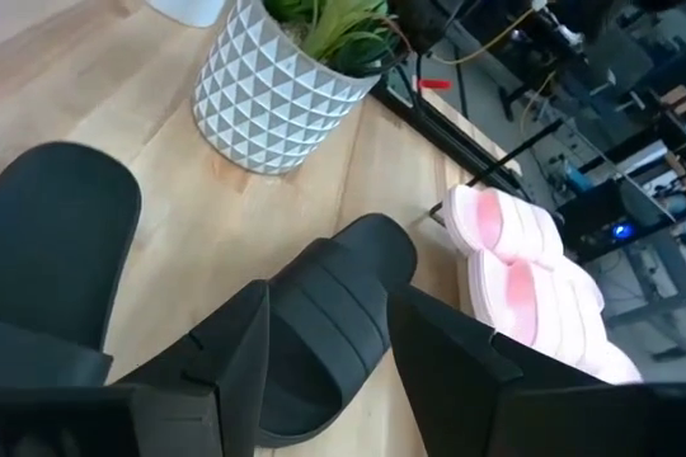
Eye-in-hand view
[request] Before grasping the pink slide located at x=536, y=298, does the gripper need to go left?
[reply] No
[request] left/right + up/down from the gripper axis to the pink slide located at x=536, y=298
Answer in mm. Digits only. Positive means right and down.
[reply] 204, 136
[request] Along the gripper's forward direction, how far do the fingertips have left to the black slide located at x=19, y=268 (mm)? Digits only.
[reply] 93
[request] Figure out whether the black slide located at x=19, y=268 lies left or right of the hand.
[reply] left
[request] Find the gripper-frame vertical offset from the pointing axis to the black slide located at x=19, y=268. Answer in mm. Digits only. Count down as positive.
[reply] 38
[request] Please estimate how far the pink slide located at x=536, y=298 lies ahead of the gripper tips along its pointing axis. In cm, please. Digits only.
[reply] 23.0
